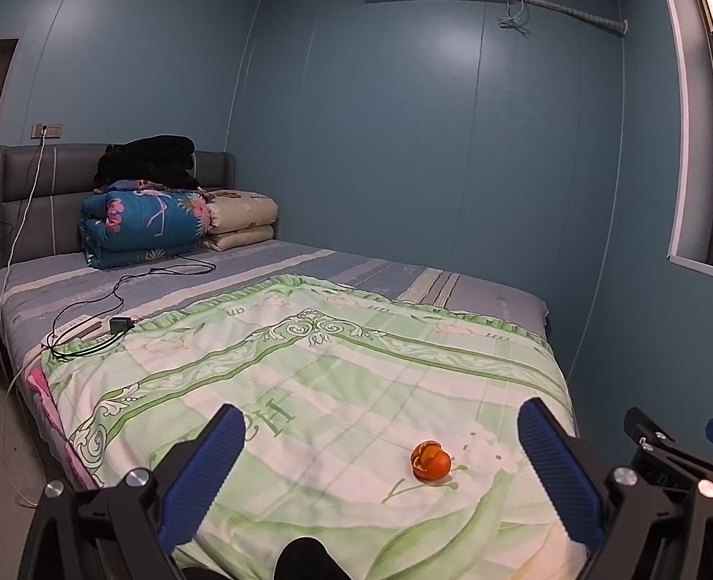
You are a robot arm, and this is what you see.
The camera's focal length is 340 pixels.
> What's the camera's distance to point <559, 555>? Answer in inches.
around 9.7 in
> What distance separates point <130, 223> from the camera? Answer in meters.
around 1.238 m
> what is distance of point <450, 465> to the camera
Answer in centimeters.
around 38.7 cm
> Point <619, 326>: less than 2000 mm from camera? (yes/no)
yes
